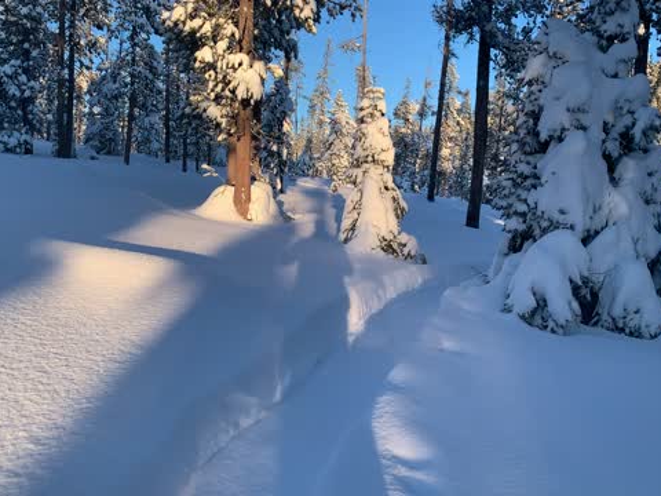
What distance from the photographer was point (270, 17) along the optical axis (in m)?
15.1

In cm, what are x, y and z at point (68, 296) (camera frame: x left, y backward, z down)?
(267, -540, 50)

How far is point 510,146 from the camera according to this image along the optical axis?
1051cm

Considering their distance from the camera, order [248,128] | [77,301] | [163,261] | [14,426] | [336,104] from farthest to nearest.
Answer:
[336,104]
[248,128]
[163,261]
[77,301]
[14,426]

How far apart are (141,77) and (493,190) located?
98.7 ft

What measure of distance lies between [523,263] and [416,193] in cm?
2044

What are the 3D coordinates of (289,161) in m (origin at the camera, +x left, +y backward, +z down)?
(4.46, -58.26, -9.44)

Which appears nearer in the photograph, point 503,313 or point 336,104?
point 503,313

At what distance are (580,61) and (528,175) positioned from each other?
2.15 meters

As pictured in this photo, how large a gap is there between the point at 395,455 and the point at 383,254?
29.3ft

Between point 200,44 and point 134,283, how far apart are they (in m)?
10.6

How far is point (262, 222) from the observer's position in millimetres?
13905

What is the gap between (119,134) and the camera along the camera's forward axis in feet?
143

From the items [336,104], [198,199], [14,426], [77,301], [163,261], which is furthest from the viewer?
[336,104]

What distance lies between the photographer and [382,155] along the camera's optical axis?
43.8ft

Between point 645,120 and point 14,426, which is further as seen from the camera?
point 645,120

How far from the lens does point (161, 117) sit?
49.4m

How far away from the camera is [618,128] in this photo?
9.28 meters

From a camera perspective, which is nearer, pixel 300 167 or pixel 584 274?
pixel 584 274

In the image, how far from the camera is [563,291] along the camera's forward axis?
26.4 feet

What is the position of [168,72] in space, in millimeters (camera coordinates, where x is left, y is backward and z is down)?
(11017, -36098, -11950)

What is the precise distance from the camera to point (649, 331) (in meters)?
8.43

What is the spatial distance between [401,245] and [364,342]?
20.6 ft
